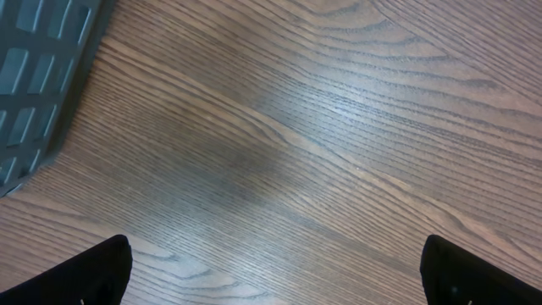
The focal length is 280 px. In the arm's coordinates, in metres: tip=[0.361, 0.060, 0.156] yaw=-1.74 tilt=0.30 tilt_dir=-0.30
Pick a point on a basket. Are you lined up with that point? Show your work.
Basket: pixel (34, 77)
Going straight down, the gripper lands at: (264, 160)
Error right in the picture: about -0.136 m
Error up in the picture: about 0.066 m
Picture right, in the arm's axes = (cos(yaw), sin(yaw)) = (cos(-1.74), sin(-1.74)) = (-0.168, -0.986)
Picture up, in the arm's axes = (-sin(yaw), cos(yaw)) = (0.986, -0.168)
Move = error right * picture right + error up * picture up = -0.136 * (-0.168, -0.986) + 0.066 * (0.986, -0.168) = (0.088, 0.123) m
Goal = tip + move = (0.361, 0.060) + (0.088, 0.123) = (0.449, 0.183) m
Distance to move = sqrt(0.088^2 + 0.123^2) = 0.151 m
Lined up (within 0.02 m)? 0.151 >= 0.02, so no
